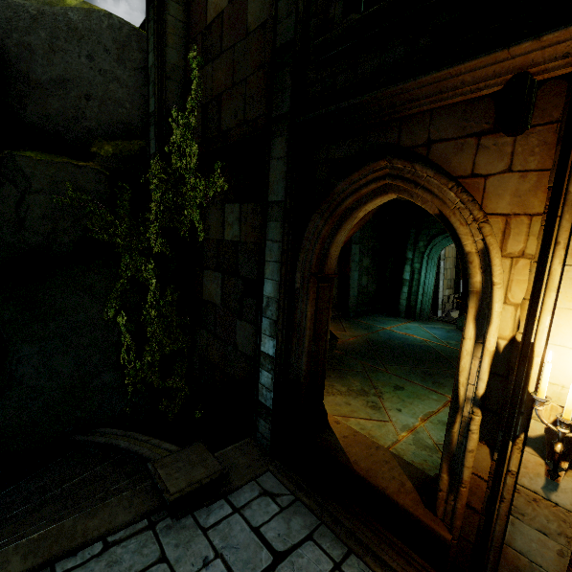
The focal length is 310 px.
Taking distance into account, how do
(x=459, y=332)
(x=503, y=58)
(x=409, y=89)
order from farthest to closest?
(x=459, y=332) > (x=409, y=89) > (x=503, y=58)

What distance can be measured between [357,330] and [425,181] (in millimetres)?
10111

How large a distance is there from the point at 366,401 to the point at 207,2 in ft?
31.0

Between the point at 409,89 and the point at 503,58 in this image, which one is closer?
the point at 503,58

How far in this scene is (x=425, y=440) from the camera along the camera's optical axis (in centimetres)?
589

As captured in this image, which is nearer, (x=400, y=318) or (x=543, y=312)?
(x=543, y=312)

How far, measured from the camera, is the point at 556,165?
8.49 ft

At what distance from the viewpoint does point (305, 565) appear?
12.1 ft

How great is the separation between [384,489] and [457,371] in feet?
6.09

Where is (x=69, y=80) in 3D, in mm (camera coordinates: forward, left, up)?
(8589, 6080, 5738)

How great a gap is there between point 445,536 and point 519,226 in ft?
10.8

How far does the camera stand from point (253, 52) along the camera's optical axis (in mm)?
5536

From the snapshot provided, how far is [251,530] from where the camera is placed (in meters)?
4.07

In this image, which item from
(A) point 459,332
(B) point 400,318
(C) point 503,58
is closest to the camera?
(C) point 503,58

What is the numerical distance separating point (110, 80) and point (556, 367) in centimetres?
1166

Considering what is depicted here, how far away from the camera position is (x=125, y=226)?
8428 mm

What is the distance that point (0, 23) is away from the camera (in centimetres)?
777

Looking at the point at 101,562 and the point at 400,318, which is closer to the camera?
the point at 101,562

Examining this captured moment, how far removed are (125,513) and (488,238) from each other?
5.59 meters

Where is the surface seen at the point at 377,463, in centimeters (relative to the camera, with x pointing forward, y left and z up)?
(429, -127, -250)

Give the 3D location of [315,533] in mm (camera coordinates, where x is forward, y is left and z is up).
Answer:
(4113, -398, -3355)

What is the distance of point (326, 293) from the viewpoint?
4903mm

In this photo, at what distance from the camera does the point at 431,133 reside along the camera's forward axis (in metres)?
3.30
